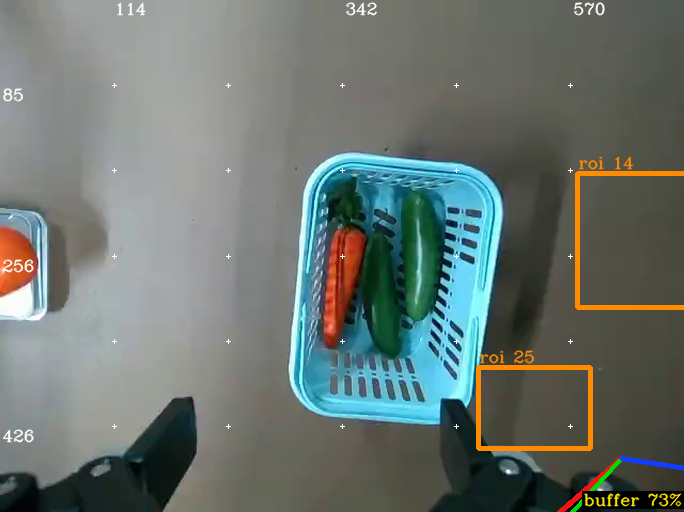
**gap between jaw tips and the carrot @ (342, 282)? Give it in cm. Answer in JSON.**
{"result_cm": 38.0}

